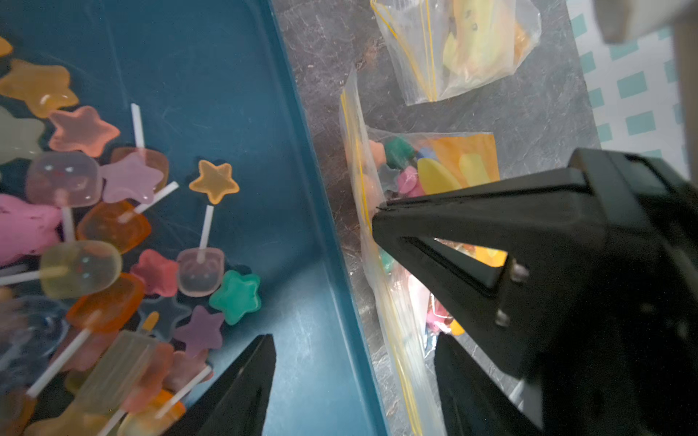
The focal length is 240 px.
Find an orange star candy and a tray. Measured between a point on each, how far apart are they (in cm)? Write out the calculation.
Orange star candy: pixel (216, 184), depth ~ 13.9 cm
Tray: pixel (192, 59), depth ~ 14.2 cm
Gap across the image ~ 7.0 cm
Depth gap = 14.2 - 13.9 = 0.3 cm
Total distance = sqrt(gap across the image**2 + depth gap**2) = sqrt(7.0**2 + 0.3**2) = 7.0 cm
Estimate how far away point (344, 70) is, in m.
0.192
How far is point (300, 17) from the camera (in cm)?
18.2
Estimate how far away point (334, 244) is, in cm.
16.5
